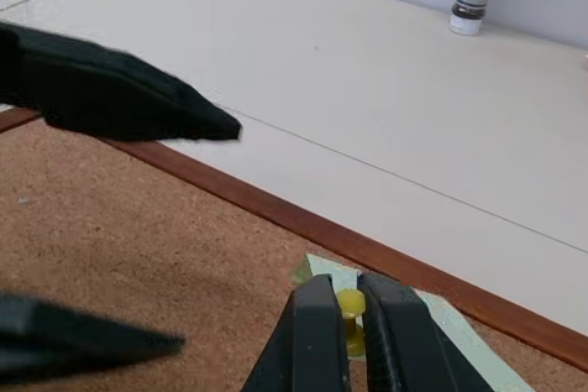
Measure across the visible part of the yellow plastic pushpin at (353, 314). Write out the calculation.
Actual span ≈ 1.3 cm
Edges: (349, 290), (361, 355)
Apparent span = √((361 - 349)² + (355 - 290)²) = 66 px
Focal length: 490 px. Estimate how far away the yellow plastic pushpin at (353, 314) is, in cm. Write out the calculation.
Distance = focal length × actual span / apparent span = 490 × 1.3 / 66 = 9.7 cm
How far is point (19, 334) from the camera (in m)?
0.091
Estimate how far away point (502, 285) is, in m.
0.238
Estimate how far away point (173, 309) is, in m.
0.192
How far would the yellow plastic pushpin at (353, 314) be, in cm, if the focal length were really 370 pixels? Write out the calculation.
Distance = focal length × actual span / apparent span = 370 × 1.3 / 66 = 7.3 cm
